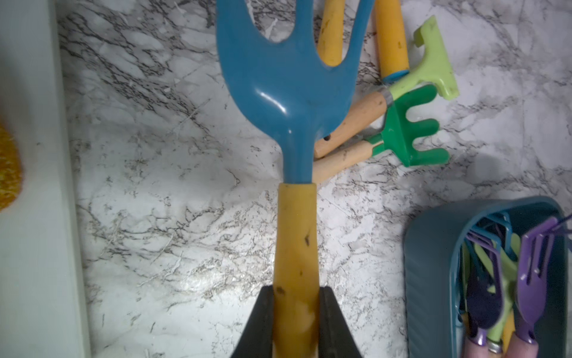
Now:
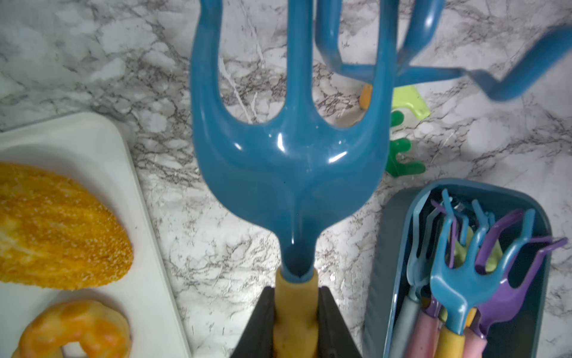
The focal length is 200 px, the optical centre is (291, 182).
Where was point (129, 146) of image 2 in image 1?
[58, 12]
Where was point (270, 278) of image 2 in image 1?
[238, 265]
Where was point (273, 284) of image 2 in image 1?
[238, 273]
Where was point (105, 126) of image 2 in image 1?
out of view
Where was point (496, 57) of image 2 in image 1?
[513, 90]
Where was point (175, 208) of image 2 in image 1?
[118, 135]
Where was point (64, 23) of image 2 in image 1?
out of view
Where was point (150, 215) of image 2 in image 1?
[69, 132]
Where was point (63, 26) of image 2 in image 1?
out of view
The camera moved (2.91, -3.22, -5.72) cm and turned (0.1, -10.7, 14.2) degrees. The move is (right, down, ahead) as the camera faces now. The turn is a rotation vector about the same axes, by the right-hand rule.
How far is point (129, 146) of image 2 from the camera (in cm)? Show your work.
Same point in image 1: (58, 12)
Lens distortion: small, but non-square pixels can throw off triangulation
Depth by eye ~ 22.5 cm
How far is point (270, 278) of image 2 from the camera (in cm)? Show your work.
Same point in image 1: (238, 265)
Lens distortion: small, but non-square pixels can throw off triangulation
Depth by eye ~ 24.1 cm
